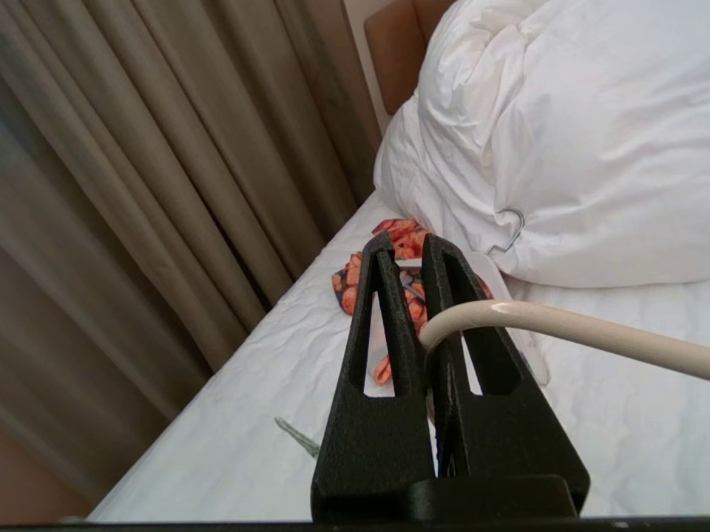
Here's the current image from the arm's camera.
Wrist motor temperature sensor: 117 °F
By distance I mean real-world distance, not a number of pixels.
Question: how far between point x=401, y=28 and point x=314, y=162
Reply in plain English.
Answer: The Euclidean distance from point x=401, y=28 to point x=314, y=162 measures 20.6 inches.

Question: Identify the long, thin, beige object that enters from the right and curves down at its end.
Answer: It is a beige cable or tube held between the gripper's black fingers.

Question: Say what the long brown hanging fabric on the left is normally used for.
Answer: Covering a window and blocking light

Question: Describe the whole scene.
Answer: A black two-fingered gripper holds a beige cable or tube above a bed with white bedding. A piece of orange and black patterned fabric lies on the bed, and a puffy white heap of bedding sits at the upper right. Brown curtains hang along the left side.

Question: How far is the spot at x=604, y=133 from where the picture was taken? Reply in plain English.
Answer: The distance from the camera to the spot at x=604, y=133 is 27.3 inches.

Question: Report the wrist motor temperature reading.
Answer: The wrist motor temperature reads 117 °F.

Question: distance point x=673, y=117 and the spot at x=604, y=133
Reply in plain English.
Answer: The vector from point x=673, y=117 to the spot at x=604, y=133 has a length of 3.7 inches.

